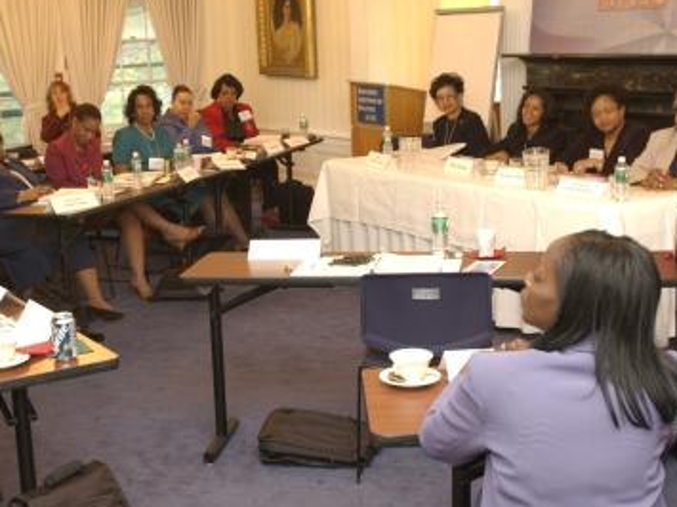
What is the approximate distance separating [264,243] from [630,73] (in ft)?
11.9

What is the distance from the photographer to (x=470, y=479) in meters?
2.85

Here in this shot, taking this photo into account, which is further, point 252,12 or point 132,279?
point 252,12

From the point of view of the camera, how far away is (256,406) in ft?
16.3

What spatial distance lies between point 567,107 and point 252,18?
14.6ft

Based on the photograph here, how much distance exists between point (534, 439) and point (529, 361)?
0.49 feet

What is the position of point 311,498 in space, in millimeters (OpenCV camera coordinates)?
(-101, 898, 4036)

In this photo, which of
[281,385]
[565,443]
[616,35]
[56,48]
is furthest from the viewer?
[56,48]

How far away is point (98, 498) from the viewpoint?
3322 millimetres

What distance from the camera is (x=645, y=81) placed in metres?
7.18

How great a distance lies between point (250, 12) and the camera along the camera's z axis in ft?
36.6

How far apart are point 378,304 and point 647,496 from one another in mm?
1892

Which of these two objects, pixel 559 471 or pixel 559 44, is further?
pixel 559 44

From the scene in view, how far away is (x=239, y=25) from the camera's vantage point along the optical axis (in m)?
11.3

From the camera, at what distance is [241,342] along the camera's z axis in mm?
5944

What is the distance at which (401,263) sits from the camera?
4.40 meters

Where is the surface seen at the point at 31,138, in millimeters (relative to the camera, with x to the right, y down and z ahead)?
(-3002, -1126, 10457)

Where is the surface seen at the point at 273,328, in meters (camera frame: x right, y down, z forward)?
(-0.37, 0.42, 6.16)

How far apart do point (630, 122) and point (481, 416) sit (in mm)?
4772

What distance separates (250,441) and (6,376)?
5.45ft

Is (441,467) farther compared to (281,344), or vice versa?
(281,344)

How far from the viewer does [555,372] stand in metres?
2.13

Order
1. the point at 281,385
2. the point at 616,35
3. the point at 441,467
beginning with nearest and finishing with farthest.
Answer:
the point at 441,467 → the point at 281,385 → the point at 616,35
